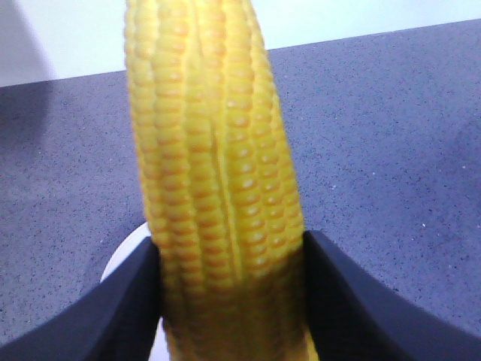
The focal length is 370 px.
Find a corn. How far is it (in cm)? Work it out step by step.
Position in the image: (224, 216)
Edges: (142, 191), (293, 169)
Span in pixels = sqrt((293 - 142)^2 + (191 - 169)^2) = 153 px
Real span ≈ 4.1 cm
Depth = focal length * real span / span in pixels = 370 * 4.1 / 153 = 9.9 cm
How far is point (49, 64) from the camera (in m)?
0.60
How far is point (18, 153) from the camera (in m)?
0.56
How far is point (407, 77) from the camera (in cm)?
52.7
